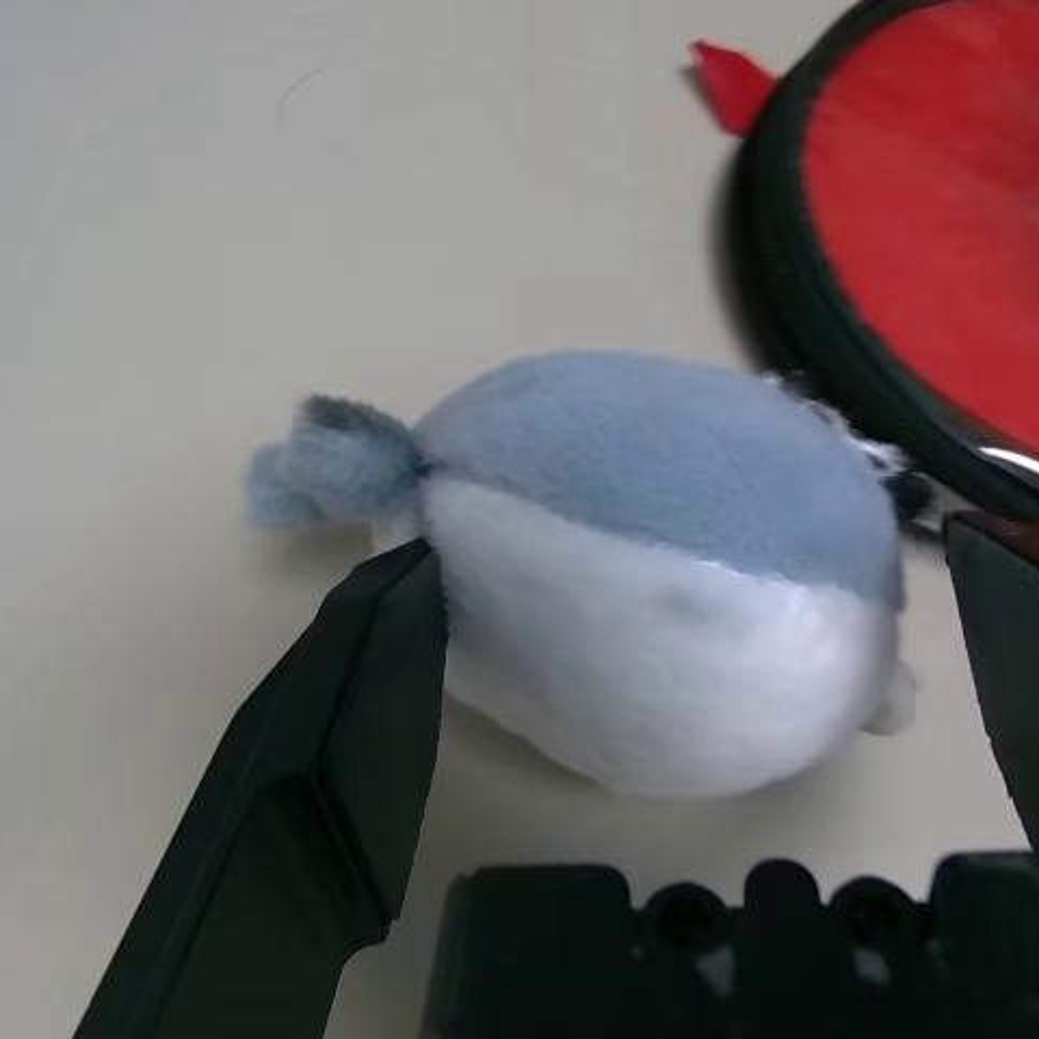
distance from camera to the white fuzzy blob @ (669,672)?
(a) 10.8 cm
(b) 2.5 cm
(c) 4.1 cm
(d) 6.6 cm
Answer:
(a)
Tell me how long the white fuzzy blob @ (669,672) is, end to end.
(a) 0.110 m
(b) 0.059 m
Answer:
(b)
